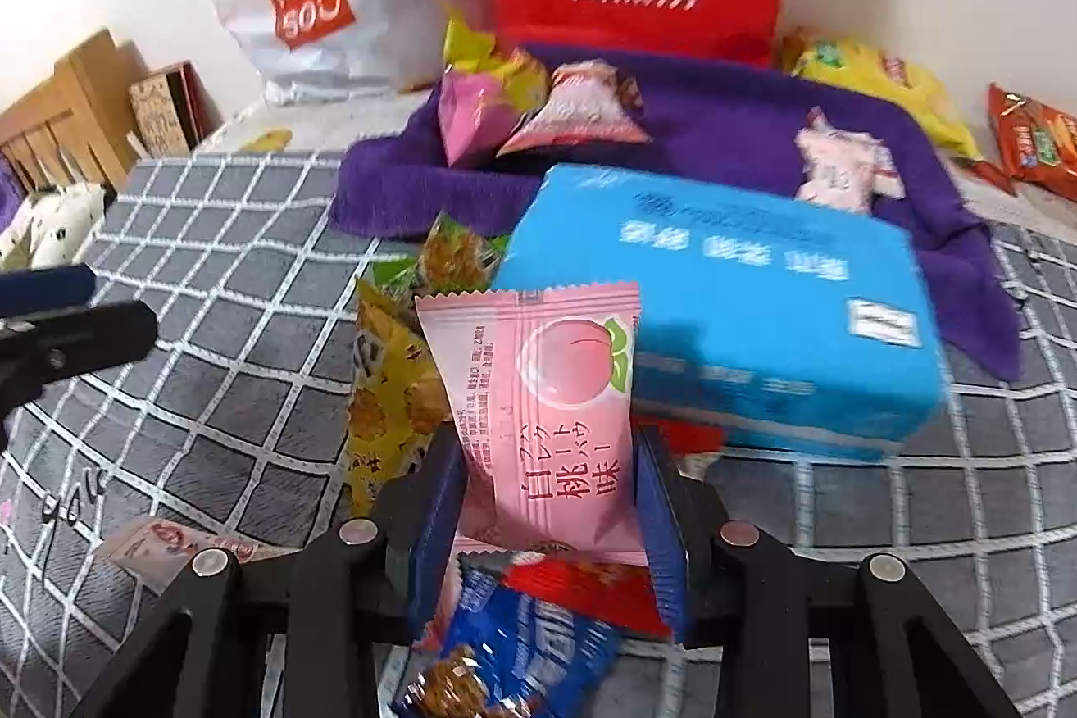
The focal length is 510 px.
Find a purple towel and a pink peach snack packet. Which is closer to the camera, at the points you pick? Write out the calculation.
Purple towel: at (702, 127), depth ≈ 32.5 cm
Pink peach snack packet: at (539, 397), depth ≈ 11.0 cm
Compare the depths: 11.0 < 32.5
Answer: pink peach snack packet
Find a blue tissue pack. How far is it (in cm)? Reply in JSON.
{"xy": [728, 307], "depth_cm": 14.6}
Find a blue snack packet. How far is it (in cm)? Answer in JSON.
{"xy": [513, 676], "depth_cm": 11.2}
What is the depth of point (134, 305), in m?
0.112
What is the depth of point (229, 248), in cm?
26.8
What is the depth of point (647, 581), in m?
0.134
